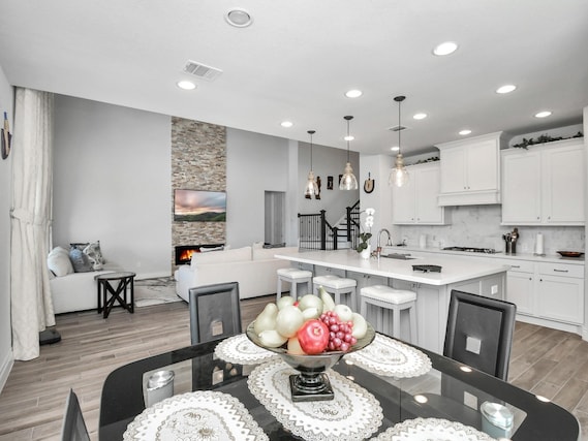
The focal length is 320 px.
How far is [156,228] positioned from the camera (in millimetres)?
7612

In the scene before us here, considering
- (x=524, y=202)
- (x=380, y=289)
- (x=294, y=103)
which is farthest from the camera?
(x=524, y=202)

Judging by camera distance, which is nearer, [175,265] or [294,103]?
[294,103]

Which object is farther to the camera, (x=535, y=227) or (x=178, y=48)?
(x=535, y=227)

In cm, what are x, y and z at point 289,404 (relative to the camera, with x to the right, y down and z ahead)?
(-1, 59, 102)

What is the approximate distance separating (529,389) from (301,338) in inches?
105

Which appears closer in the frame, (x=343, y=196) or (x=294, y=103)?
(x=294, y=103)

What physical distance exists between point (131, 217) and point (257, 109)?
4895 mm

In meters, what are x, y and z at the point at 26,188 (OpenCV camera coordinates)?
(-2.68, -0.32, 3.25)

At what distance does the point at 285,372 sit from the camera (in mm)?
1251

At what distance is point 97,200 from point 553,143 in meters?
8.16

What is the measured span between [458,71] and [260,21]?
1.81 meters

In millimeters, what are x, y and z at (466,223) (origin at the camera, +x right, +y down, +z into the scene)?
(3017, 54, 5579)

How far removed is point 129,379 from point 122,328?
3.20 m

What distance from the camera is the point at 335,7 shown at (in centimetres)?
195

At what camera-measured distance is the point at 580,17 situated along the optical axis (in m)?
2.03

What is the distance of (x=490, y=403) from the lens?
103 cm

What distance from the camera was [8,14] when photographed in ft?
6.74

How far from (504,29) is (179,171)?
23.6 feet

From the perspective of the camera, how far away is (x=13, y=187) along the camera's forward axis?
3.19 m

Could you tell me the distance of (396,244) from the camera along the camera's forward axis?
6438 millimetres

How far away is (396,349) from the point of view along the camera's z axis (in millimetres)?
1479

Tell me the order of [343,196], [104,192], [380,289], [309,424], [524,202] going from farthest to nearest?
[343,196] > [104,192] > [524,202] > [380,289] > [309,424]
